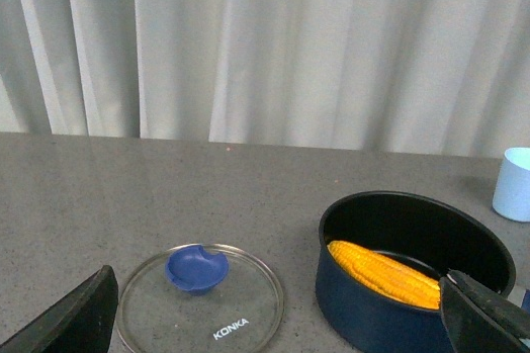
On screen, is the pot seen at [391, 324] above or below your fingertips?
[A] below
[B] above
[A] below
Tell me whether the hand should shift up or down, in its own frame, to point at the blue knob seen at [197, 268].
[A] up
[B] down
[B] down
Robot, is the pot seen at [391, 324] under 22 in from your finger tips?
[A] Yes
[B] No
[A] Yes
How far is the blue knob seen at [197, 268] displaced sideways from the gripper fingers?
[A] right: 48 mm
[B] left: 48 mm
[B] left: 48 mm
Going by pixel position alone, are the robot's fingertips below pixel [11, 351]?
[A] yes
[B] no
[B] no
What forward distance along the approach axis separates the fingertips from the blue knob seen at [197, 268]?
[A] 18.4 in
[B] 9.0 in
[B] 9.0 in
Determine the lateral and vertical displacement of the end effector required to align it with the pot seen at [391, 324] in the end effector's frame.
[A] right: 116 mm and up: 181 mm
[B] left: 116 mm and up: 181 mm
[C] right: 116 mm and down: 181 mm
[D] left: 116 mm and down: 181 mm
[C] right: 116 mm and down: 181 mm
